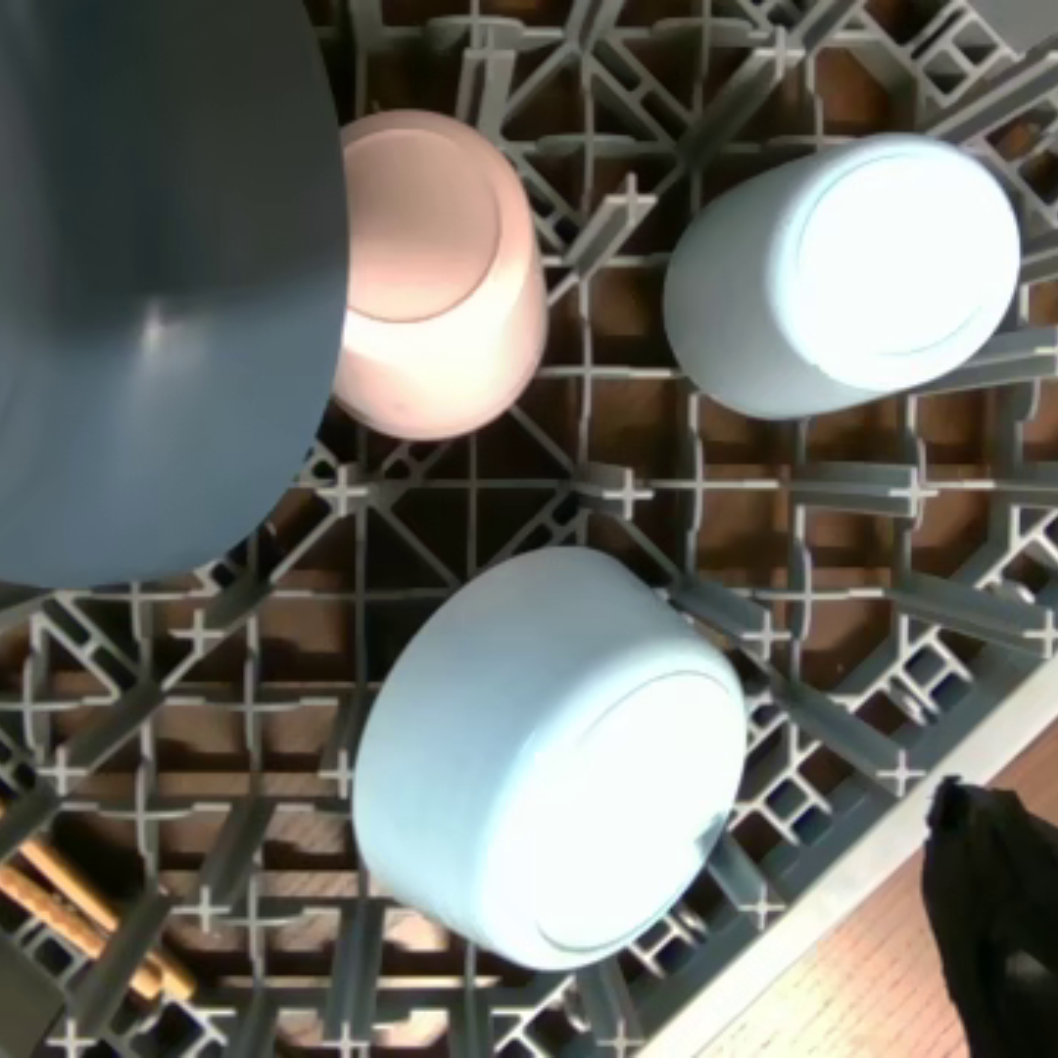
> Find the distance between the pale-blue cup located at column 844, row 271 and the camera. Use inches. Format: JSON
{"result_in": 8.5}
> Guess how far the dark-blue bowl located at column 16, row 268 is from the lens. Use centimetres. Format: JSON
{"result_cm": 19.8}
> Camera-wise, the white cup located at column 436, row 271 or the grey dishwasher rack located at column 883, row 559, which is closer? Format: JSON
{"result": "white cup"}
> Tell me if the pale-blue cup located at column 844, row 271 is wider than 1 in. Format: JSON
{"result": true}
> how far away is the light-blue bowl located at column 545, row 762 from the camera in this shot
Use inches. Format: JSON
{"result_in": 8.9}
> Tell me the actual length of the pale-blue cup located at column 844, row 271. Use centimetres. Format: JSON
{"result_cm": 9.9}
